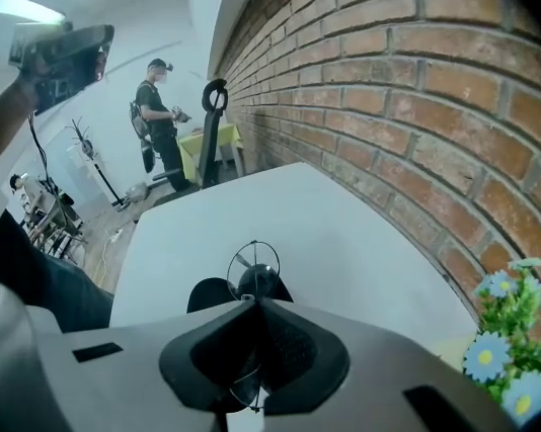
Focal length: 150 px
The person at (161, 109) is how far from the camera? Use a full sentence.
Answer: The distance between the lens and the person at (161, 109) is 1.21 m.
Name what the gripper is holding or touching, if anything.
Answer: A dark object with a thin wire ring
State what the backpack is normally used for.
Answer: Carrying belongings
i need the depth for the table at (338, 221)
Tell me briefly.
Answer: The scene depth at the table at (338, 221) is 0.32 m.
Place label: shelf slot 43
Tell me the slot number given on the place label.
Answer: The slot number is 43.
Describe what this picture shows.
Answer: A gripper's dark fingers hold an object with a wire ring over a white table beside a brick wall, with people and equipment in the background.
